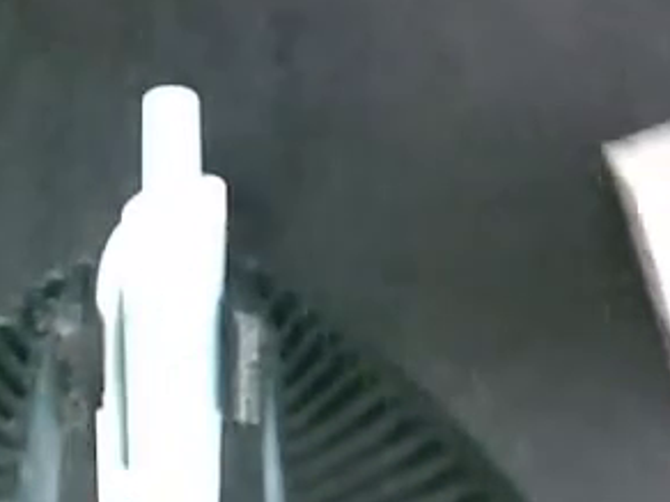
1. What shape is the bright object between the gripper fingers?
It is long and narrow, with a thinner rounded tip at the top.
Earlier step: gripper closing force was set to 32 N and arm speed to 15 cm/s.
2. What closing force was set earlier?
32 N
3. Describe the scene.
A bright white, pen-like object sits between two dark, ribbed gripper fingers at the lower left. The background is a plain dark grey surface, and part of a pale object with a corner shows at the right edge.
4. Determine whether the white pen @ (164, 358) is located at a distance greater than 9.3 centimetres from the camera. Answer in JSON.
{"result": true}
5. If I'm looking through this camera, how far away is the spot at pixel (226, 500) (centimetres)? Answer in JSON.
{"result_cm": 15.4}
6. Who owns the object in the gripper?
The photo can't tell who owns it.
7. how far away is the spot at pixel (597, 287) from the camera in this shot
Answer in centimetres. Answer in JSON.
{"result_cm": 14.5}
